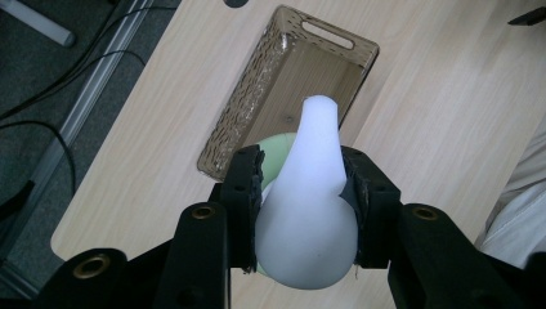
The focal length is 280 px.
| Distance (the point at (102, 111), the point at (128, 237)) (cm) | 90 |
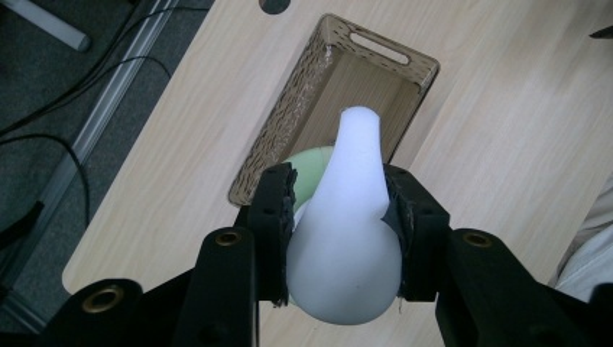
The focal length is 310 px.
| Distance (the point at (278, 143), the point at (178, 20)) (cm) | 98 |
